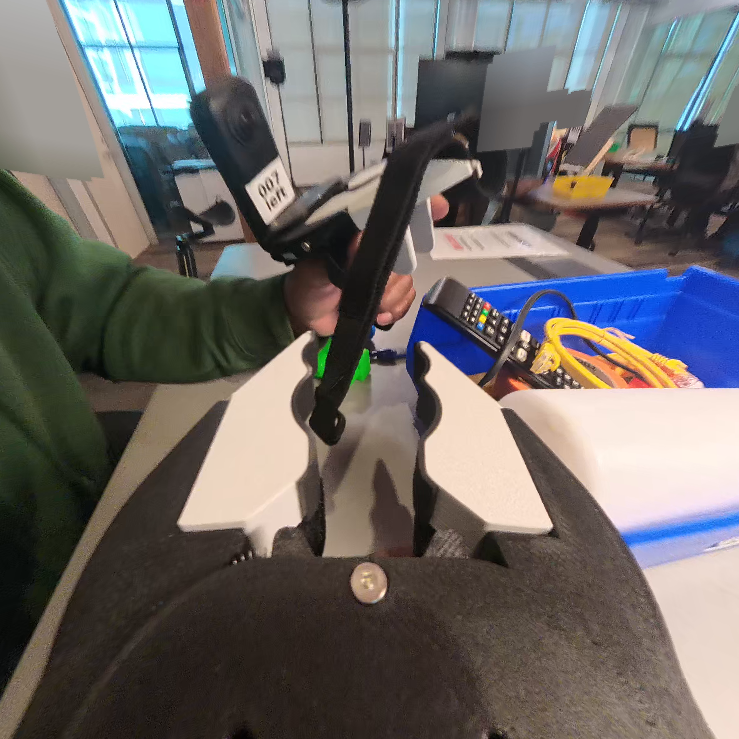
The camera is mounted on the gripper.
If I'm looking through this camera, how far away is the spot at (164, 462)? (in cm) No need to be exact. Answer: around 7 centimeters
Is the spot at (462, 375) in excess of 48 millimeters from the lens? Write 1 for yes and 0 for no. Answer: 1
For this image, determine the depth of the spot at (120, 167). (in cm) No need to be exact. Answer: around 322 centimeters
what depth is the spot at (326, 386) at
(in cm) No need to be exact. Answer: around 14 centimeters
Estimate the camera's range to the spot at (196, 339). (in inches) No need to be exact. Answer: around 12 inches
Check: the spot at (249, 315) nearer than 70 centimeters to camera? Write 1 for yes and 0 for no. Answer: 1
